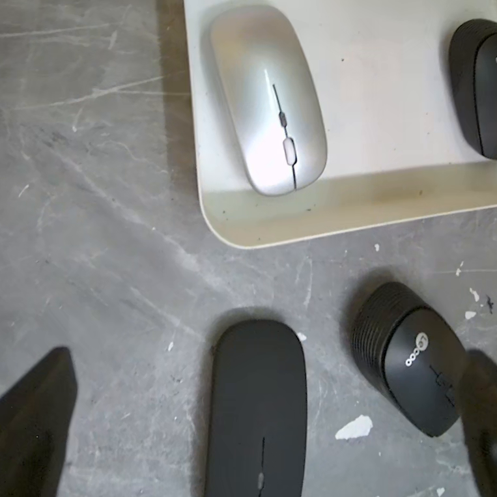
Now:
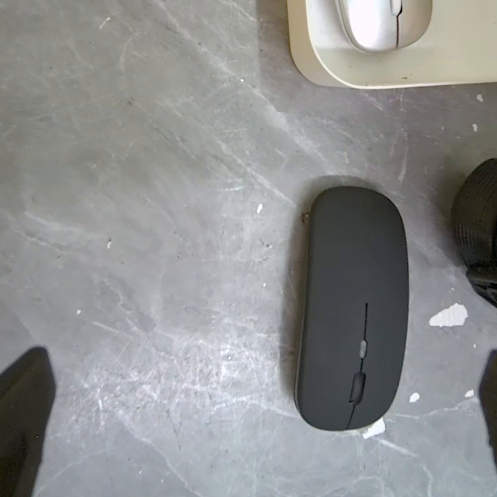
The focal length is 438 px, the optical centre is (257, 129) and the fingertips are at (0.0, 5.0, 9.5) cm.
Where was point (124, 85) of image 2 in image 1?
[41, 245]
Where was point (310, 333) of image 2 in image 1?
[212, 463]
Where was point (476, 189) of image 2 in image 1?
[372, 313]
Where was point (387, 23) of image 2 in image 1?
[285, 171]
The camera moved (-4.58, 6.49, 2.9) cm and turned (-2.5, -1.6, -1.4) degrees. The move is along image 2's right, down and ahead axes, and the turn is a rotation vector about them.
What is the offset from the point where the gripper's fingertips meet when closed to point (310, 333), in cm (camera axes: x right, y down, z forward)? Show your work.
In image 1: (212, 463)
Lens distortion: small, but non-square pixels can throw off triangulation
Estimated depth: about 20.6 cm
Right of the camera: about 2.5 cm
Down from the camera: about 9.0 cm
Offset = (right, down, depth) - fingertips = (2.5, 9.0, 20.6) - (0.0, 5.0, 9.5) = (2.5, 4.0, 11.1) cm
Would closing now pinch that exact spot? no
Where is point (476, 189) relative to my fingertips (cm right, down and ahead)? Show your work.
In image 1: (372, 313)
Lens distortion: small, but non-square pixels can throw off triangulation
Estimated depth: about 25.1 cm
Right of the camera: about 12.6 cm
Down from the camera: about 3.2 cm
Offset = (right, down, depth) - fingertips = (12.6, 3.2, 25.1) - (0.0, 5.0, 9.5) = (12.6, -1.8, 15.6) cm
Would closing now pinch that exact spot? no
